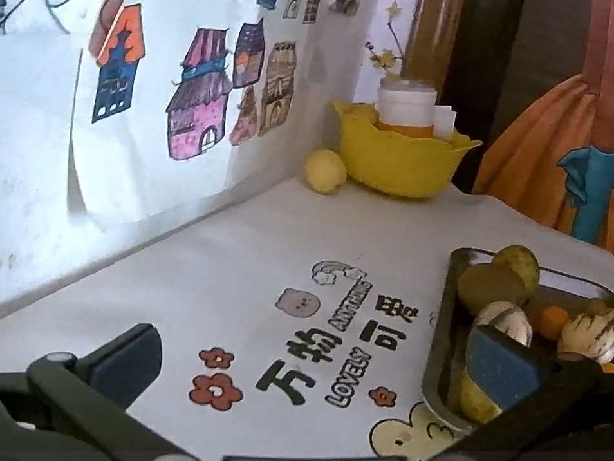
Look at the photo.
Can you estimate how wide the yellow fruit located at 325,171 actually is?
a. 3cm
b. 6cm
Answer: b. 6cm
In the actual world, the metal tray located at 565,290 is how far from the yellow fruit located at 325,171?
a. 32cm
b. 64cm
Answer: a. 32cm
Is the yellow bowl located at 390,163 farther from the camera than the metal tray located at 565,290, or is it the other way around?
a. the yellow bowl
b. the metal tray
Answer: a. the yellow bowl
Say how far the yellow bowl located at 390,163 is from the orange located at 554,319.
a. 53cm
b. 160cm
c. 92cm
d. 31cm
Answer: d. 31cm
